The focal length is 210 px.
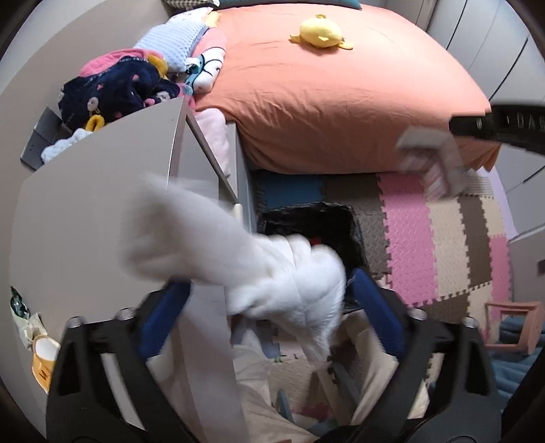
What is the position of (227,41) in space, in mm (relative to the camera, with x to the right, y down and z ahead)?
(-214, -819, 703)

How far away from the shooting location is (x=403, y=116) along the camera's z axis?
59.8 centimetres

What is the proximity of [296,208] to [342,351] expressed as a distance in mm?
648

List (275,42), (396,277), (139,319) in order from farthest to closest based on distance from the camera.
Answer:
(396,277), (275,42), (139,319)

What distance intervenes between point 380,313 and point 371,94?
74.0cm

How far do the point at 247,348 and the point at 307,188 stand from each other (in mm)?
738

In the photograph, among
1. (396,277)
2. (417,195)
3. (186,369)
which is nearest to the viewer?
(186,369)

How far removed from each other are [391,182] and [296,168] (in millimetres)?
532

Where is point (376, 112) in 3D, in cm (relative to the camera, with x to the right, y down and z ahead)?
(35.0, -35.9, 59.5)

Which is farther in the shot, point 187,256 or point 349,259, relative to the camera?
point 349,259

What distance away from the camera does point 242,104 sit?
568 mm

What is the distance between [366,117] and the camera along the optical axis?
0.60 meters

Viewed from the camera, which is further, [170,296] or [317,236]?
[317,236]

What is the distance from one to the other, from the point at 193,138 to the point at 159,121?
0.189ft

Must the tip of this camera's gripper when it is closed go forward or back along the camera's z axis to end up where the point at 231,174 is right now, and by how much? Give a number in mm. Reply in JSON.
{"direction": "forward", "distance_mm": 405}

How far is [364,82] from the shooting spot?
0.59 metres

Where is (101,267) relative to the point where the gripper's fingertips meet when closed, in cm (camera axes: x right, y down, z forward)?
(-16.2, 1.2, 1.4)

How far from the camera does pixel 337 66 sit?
2.019 ft

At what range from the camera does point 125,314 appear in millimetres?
65

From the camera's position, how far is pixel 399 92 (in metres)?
0.58

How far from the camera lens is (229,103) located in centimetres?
56.1

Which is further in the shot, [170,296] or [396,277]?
[396,277]

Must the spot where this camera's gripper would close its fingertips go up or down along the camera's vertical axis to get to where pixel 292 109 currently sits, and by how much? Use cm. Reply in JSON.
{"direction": "up", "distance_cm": 36.7}

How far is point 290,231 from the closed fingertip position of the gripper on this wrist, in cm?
68.5

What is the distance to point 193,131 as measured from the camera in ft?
0.80

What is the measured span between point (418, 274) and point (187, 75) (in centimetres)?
124.9

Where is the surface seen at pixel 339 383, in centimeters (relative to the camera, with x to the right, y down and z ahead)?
(24.1, 60.8, 56.8)
